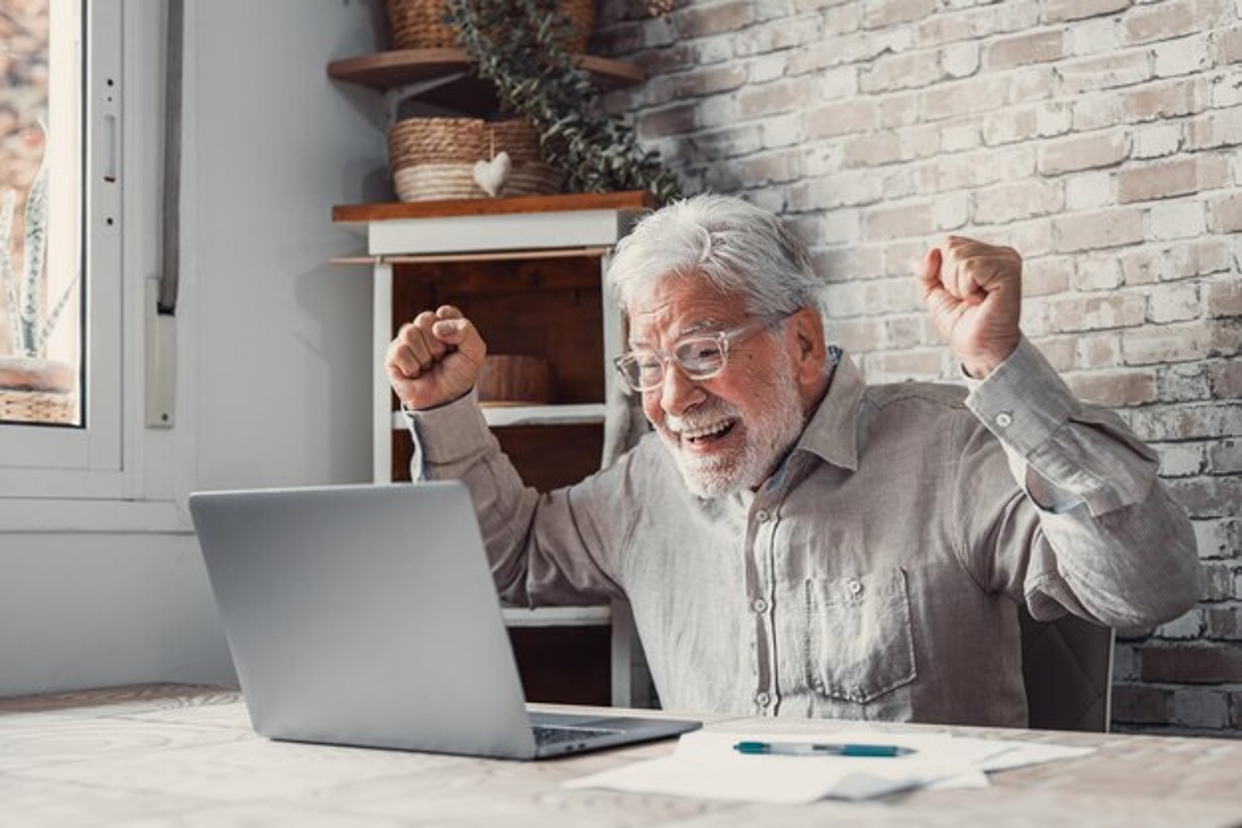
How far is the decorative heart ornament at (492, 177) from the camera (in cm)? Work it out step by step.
Edges: (496, 153), (496, 196)
Physical size across the line of sight ≈ 8.5 cm
Size in pixels = 196 − 153 = 43 px
Focal length ≈ 1530 px
Distance = focal length × physical size ÷ size in pixels = 1530 × 8.5 ÷ 43 = 302.4 cm
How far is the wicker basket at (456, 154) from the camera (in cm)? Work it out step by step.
Edges: (393, 185), (558, 175)
Physical size across the line of sight ≈ 33.1 cm
Size in pixels = √((558 − 393)² + (185 − 175)²) = 165 px
Distance = focal length × physical size ÷ size in pixels = 1530 × 33.1 ÷ 165 = 306.9 cm
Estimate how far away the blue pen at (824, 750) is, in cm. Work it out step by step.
Edges: (733, 748), (916, 751)
Physical size across the line of sight ≈ 16.5 cm
Size in pixels = √((916 − 733)² + (751 − 748)²) = 183 px
Distance = focal length × physical size ÷ size in pixels = 1530 × 16.5 ÷ 183 = 138.0 cm
